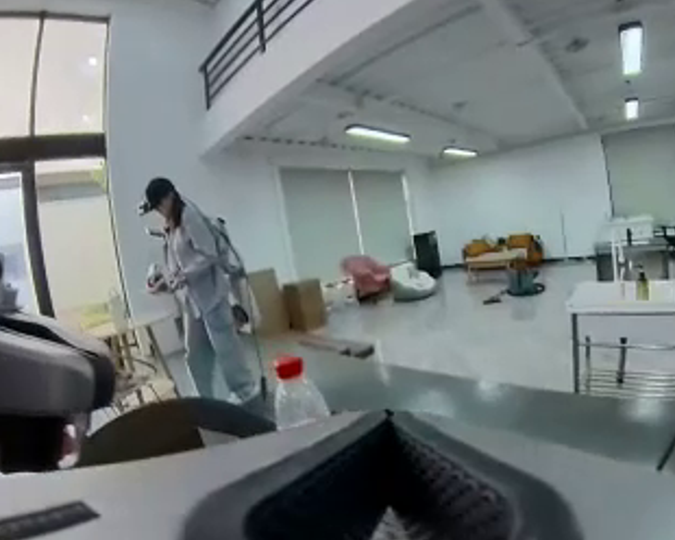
How far away does the spot at pixel [242, 160] sit from the point where this was shot? Give it in m. Approximately 4.30 meters
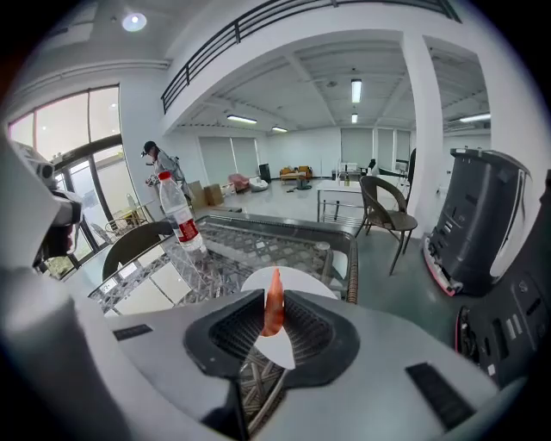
How far away does the spot at pixel [302, 133] sit from the point where this was shot? Give it in m. Approximately 4.99 meters
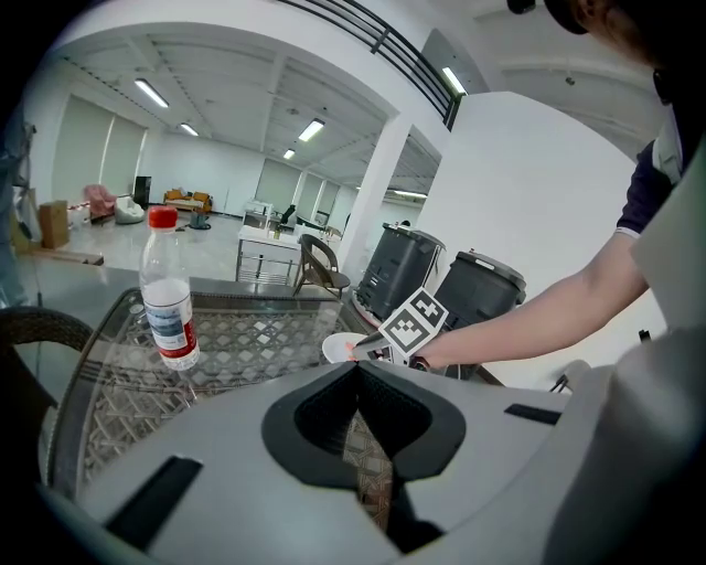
How far away does the spot at pixel [380, 151] sit from the point where this was shot? Give it in m. Approximately 1.60 meters
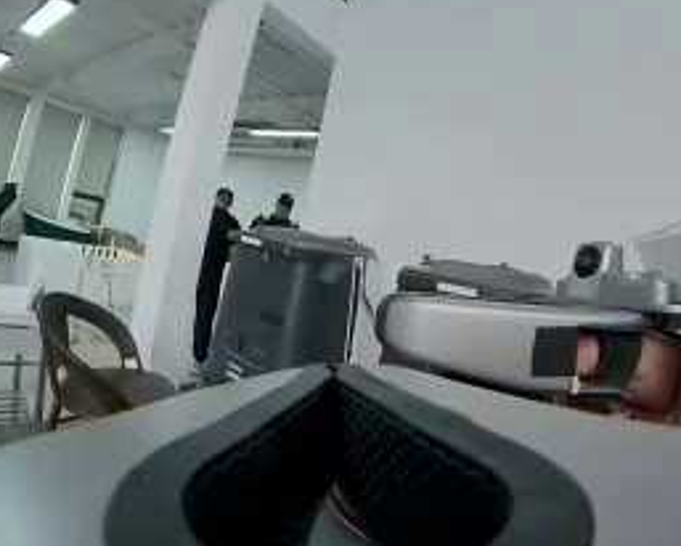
How far away does the spot at pixel [536, 38] sit from the point where this was shot? Give it in m. Approximately 1.77 meters
